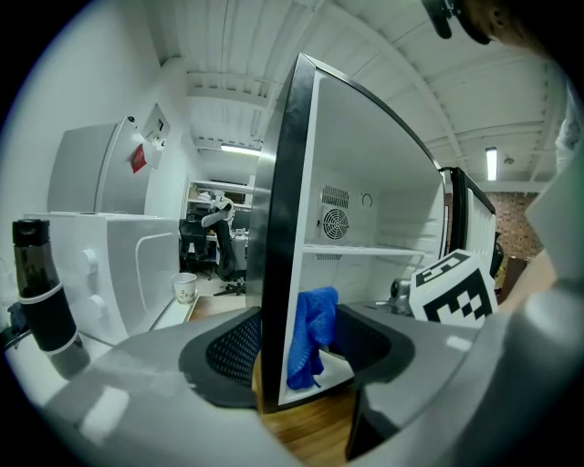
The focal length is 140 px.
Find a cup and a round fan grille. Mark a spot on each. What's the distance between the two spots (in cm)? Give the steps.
Cup: at (185, 281), depth ≈ 35.2 cm
Round fan grille: at (335, 224), depth ≈ 35.0 cm
Gap in the image plane ≈ 48.1 cm
Depth gap = 35.2 - 35.0 = 0.2 cm
Total distance = √(gap in the image plane² + depth gap²) = √(48.1² + 0.2²) = 48.1 cm
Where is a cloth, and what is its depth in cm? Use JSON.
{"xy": [315, 306], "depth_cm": 12.4}
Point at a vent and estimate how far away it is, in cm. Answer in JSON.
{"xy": [333, 197], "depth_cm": 36.0}
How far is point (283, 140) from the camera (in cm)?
9.0
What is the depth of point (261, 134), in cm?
245.8
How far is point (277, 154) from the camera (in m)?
0.09
